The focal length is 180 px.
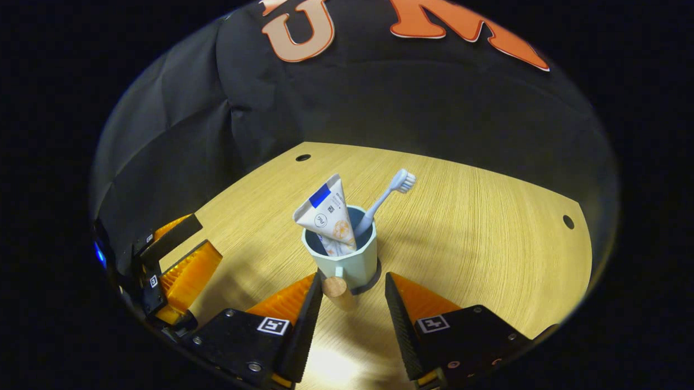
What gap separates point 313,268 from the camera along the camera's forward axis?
0.243m

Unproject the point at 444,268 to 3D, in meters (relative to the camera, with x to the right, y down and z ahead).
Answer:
(0.142, 0.119, 0.209)

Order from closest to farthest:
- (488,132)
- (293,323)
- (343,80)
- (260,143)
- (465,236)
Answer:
(293,323) → (465,236) → (488,132) → (343,80) → (260,143)

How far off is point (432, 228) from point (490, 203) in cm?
17.5

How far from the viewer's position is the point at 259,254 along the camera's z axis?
10.81 inches

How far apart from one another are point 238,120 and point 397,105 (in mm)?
611

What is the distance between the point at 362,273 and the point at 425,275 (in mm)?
107

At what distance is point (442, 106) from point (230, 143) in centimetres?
76.6

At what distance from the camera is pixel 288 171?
50.7 centimetres

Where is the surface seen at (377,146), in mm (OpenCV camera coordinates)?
(96, -177, 552)

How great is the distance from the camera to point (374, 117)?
46.8 cm

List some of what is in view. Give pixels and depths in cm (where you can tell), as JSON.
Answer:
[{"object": "dark coaster", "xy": [375, 279], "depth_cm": 21.6}, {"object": "white toothbrush", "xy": [388, 190]}, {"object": "pale blue cup", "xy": [353, 263]}, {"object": "wooden desktop", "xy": [493, 229], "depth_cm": 24.3}, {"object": "white toothpaste tube", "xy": [324, 212]}]

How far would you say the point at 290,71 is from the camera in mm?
431

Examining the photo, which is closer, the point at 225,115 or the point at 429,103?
the point at 429,103

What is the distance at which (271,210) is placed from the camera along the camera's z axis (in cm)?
36.9

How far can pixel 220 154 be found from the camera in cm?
58.0

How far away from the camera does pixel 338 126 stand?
561 mm

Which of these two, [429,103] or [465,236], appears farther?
[429,103]
